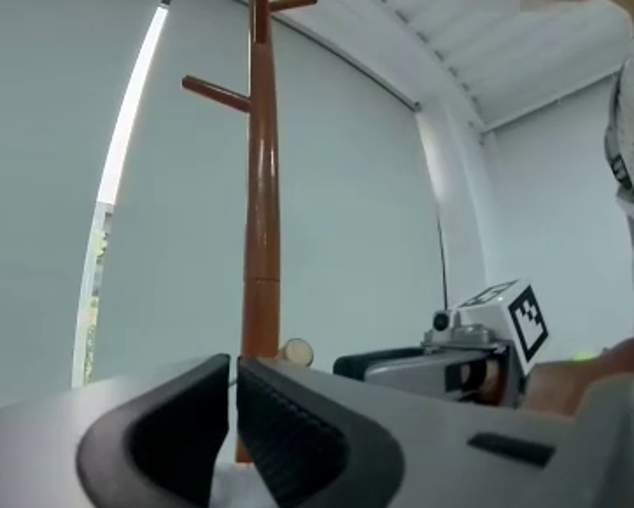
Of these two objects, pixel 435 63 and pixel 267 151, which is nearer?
pixel 267 151

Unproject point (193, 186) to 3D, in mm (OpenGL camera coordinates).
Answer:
(-310, 175, -611)

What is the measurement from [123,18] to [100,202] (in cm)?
68.6

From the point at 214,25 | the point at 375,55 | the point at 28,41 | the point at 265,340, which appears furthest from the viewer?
the point at 375,55

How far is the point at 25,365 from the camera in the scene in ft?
0.981

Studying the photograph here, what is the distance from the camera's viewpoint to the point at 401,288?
1.212 meters

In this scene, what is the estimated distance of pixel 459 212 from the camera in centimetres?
161.2

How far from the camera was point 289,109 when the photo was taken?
3.029 ft

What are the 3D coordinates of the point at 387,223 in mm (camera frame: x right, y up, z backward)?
(316, 132, -1213)

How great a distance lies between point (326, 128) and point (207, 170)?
1.964ft

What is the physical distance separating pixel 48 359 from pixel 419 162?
75.02 inches

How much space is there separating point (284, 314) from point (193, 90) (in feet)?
2.053

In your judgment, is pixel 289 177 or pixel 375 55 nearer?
pixel 289 177

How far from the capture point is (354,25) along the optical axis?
1.201 m

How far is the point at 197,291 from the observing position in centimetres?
58.2

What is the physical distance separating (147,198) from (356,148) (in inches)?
36.39

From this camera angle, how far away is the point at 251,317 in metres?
0.208

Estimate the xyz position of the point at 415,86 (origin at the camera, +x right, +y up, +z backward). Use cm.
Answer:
(73.1, 108.9, -165.1)

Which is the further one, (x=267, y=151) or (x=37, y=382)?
(x=37, y=382)

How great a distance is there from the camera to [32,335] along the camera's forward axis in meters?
0.318

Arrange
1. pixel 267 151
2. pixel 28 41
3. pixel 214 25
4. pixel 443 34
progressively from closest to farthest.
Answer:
pixel 267 151 < pixel 28 41 < pixel 214 25 < pixel 443 34

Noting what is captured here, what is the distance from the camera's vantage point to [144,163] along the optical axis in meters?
0.527

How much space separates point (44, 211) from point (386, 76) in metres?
1.849
